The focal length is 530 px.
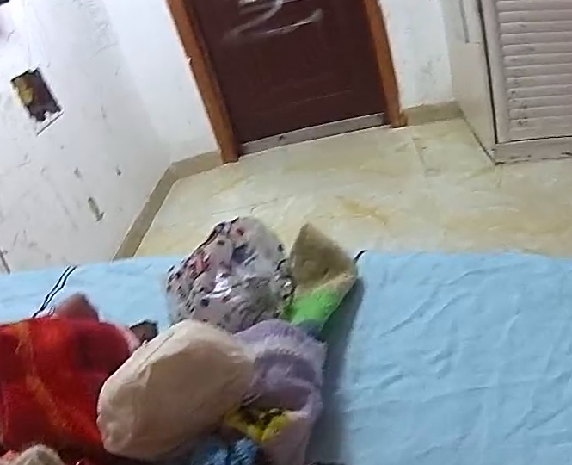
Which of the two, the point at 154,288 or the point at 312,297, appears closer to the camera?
the point at 312,297

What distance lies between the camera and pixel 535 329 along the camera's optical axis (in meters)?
0.194

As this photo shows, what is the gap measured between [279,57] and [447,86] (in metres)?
0.794

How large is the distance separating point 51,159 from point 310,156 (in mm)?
1163

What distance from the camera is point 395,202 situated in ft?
6.121

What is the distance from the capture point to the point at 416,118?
2484mm

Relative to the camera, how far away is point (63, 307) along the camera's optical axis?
0.217m

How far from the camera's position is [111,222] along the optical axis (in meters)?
2.013

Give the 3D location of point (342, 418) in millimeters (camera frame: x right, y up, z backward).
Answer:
(21, -68, -184)

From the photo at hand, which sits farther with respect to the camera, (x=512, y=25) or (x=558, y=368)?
(x=512, y=25)

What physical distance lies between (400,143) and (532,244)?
0.974 metres

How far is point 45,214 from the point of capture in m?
1.597

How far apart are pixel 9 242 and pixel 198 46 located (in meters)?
1.360

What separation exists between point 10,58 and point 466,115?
183.6 centimetres

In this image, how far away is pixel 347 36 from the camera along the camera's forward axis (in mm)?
2349

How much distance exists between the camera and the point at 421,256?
25.5 centimetres

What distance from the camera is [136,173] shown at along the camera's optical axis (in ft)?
7.604

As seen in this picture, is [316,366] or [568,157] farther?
[568,157]

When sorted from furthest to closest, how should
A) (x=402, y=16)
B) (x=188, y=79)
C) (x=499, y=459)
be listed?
(x=188, y=79)
(x=402, y=16)
(x=499, y=459)

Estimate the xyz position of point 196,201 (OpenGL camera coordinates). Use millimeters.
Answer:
(-398, 147, -2360)

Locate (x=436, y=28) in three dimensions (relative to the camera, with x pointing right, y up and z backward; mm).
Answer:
(647, 974, -2255)

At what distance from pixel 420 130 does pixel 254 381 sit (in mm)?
2368

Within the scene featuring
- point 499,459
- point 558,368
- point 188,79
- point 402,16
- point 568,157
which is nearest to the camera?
point 499,459
